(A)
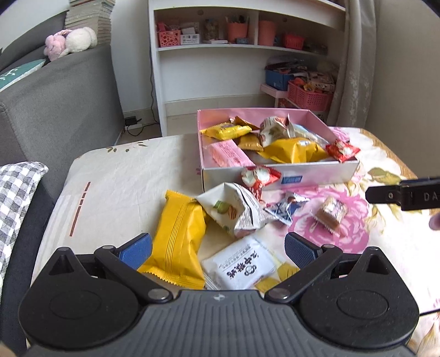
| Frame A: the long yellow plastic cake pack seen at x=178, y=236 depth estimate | 18.6 cm |
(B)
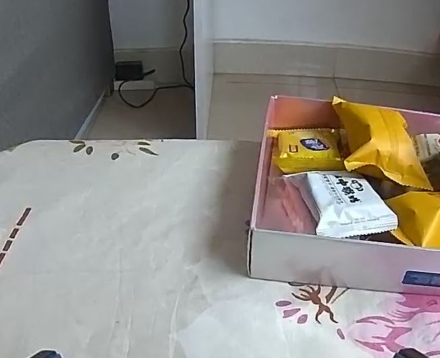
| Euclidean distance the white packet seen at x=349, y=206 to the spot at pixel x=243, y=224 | 9.0 cm |
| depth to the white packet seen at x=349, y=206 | 33.6 cm |
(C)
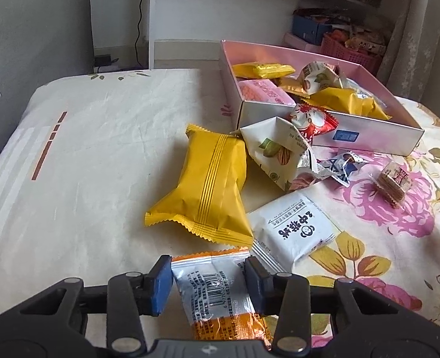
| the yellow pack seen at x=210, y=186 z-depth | 18.3 cm |
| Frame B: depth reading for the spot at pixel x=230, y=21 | 124.5 cm |
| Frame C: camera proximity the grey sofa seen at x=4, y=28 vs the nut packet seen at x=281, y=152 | the nut packet |
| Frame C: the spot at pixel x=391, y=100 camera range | 34.5 cm |
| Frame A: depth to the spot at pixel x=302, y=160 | 29.3 cm |
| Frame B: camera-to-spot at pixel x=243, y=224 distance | 38.9 cm |
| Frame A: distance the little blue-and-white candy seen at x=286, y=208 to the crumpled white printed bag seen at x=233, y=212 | 7.1 cm |
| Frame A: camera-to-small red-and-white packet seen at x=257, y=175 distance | 24.1 cm |
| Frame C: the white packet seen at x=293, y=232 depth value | 19.5 cm |
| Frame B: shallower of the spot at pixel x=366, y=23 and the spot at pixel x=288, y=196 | the spot at pixel x=288, y=196 |
